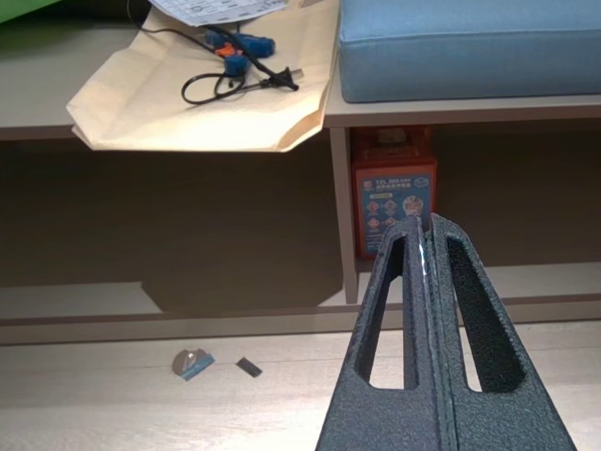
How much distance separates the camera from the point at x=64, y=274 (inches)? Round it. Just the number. 40
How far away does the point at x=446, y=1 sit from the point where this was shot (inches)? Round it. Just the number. 25
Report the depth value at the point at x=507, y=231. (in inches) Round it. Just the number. 37
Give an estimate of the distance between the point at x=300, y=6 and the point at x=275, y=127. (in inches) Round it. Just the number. 16
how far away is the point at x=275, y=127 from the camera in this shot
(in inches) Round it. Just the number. 25
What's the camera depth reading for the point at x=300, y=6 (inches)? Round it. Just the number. 36
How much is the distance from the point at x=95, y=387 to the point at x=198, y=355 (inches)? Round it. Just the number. 7
